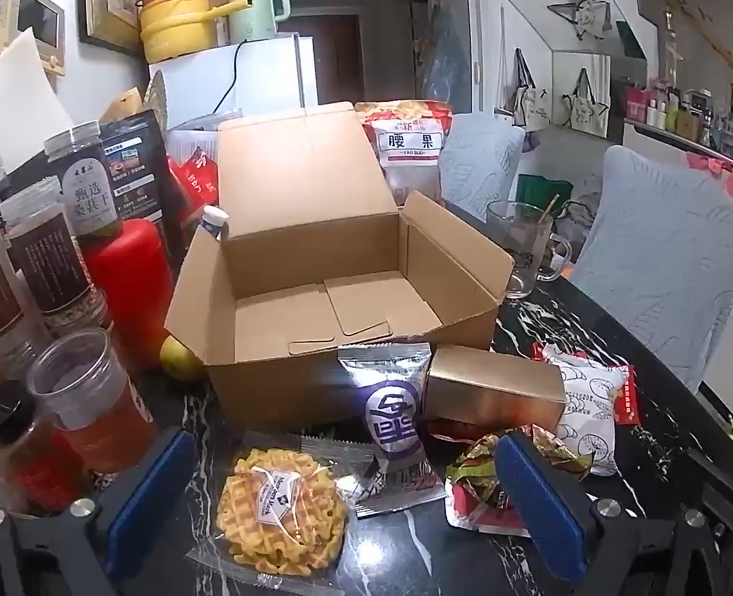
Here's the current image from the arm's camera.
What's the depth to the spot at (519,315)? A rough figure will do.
roughly 42 cm
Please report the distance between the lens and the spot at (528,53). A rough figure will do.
roughly 172 cm
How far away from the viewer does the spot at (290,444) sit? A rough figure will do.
roughly 25 cm
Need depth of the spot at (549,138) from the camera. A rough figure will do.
roughly 206 cm
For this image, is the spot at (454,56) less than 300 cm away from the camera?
yes
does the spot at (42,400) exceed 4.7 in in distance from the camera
yes
